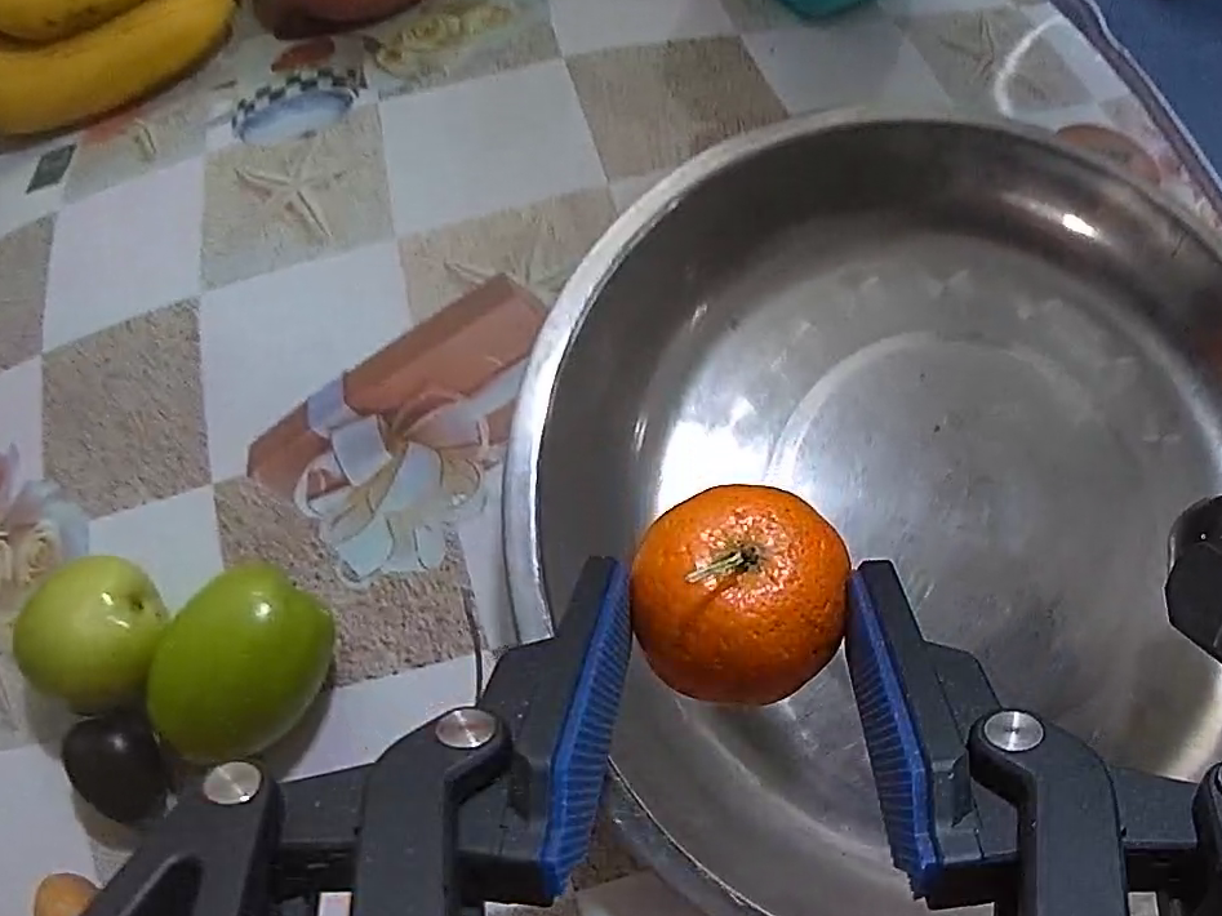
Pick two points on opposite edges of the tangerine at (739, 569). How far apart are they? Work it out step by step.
Physical size ≈ 3.4 cm
Opposite edges: (726, 702), (748, 486)
Apparent size = √((748 − 726)² + (702 − 486)²) = 217 px
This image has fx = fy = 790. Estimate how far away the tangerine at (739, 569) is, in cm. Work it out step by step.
Distance = focal length × physical size ÷ apparent size = 790 × 3.4 ÷ 217 = 12.4 cm
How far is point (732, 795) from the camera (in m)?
0.160
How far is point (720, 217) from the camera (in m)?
0.210
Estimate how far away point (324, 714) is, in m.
0.163
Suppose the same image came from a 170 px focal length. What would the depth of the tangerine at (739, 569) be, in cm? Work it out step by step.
Distance = focal length × physical size ÷ apparent size = 170 × 3.4 ÷ 217 = 2.7 cm
